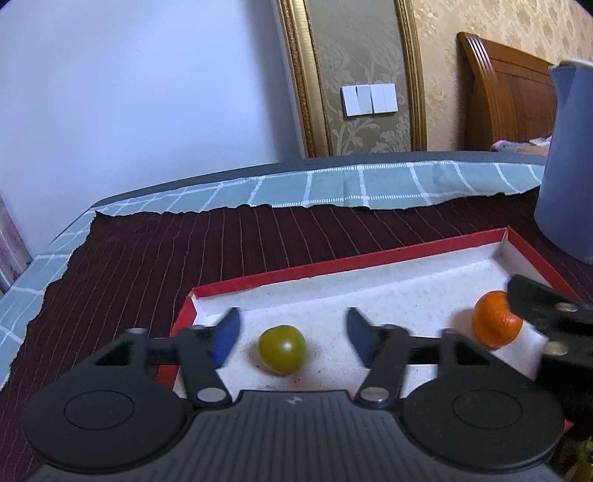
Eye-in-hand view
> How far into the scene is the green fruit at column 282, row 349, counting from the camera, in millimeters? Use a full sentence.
In camera coordinates, the green fruit at column 282, row 349 has a depth of 172 mm.
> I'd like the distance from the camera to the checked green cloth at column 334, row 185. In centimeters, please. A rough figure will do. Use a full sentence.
Relative to the camera, the checked green cloth at column 334, row 185 sits at a depth of 43 cm.
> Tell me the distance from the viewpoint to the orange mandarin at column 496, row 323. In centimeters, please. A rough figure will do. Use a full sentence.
The distance between the lens and the orange mandarin at column 496, row 323 is 15 cm.
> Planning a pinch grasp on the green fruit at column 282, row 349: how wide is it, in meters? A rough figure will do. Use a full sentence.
The real-world width of the green fruit at column 282, row 349 is close to 0.03 m.
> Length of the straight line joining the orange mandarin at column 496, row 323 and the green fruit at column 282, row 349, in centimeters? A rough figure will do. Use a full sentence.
From the orange mandarin at column 496, row 323 to the green fruit at column 282, row 349 it is 15 cm.
